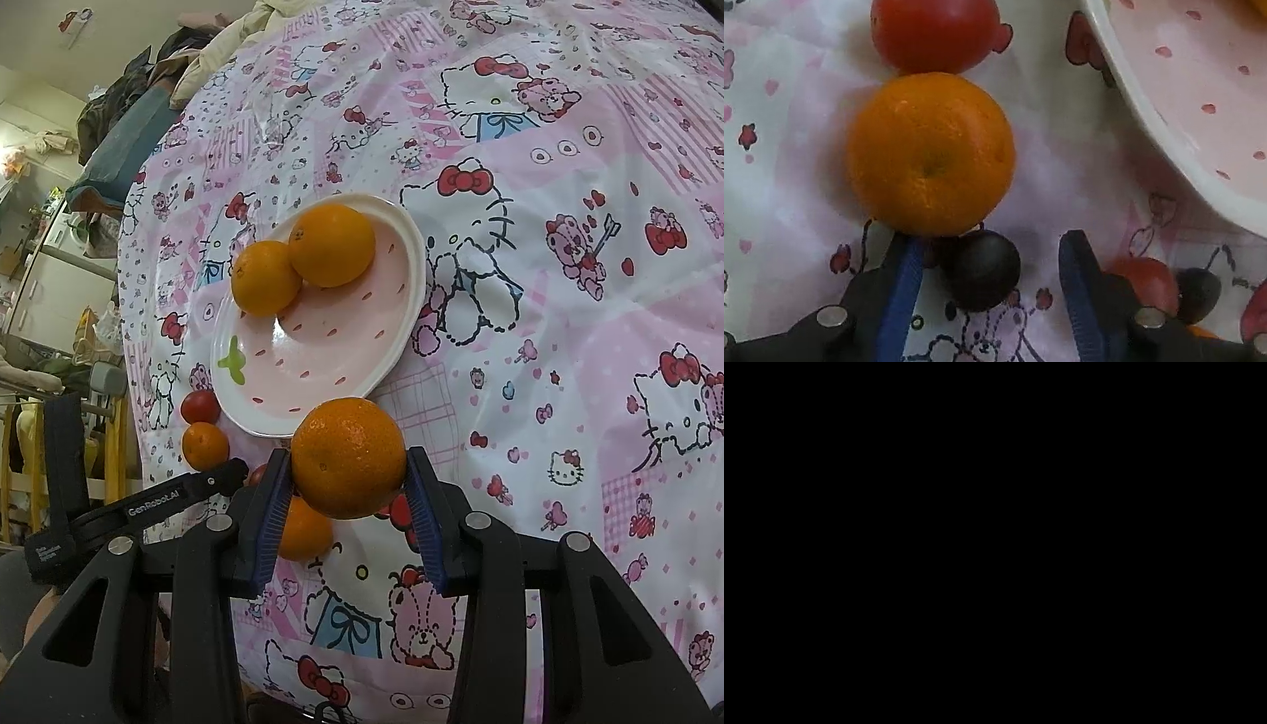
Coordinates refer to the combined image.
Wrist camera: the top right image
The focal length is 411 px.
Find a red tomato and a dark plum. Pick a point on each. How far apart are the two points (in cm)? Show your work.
Red tomato: pixel (929, 19), depth ≈ 10.4 cm
Dark plum: pixel (984, 269), depth ≈ 11.0 cm
Gap in the image plane ≈ 6.9 cm
Depth gap = 11.0 − 10.4 = 0.6 cm
Total distance = √(gap in the image plane² + depth gap²) = √(6.9² + 0.6²) = 6.9 cm
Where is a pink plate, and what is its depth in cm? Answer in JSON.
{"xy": [1252, 108], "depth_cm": 16.3}
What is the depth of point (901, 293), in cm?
8.9
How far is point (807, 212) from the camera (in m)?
0.105
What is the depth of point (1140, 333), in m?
0.071
